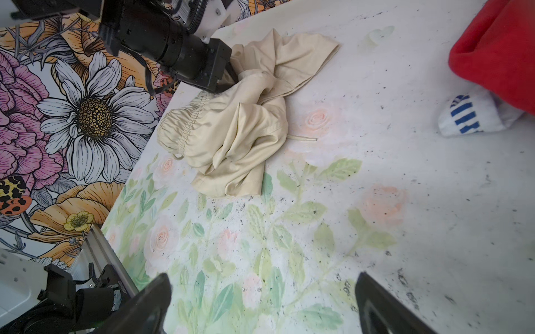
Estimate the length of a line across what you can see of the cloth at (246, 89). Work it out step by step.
Real size ≈ 32.2 cm
Endpoints: (194, 187), (277, 32)
Apparent size = √((277 − 194)² + (187 − 32)²) = 176 px
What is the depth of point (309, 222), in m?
0.242
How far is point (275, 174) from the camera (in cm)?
29.8
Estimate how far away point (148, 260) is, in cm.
37.8
